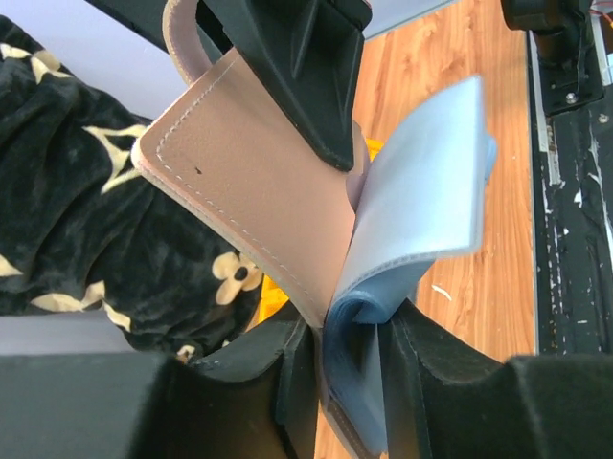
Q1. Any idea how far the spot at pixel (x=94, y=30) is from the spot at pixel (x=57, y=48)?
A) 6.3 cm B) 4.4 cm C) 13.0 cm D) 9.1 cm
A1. D

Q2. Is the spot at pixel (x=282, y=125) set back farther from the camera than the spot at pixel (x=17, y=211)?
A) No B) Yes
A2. A

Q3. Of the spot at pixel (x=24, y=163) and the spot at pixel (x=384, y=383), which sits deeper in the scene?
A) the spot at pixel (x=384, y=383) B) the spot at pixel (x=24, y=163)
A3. B

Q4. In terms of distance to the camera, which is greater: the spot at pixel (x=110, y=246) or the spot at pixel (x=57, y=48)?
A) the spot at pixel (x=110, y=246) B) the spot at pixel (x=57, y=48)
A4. B

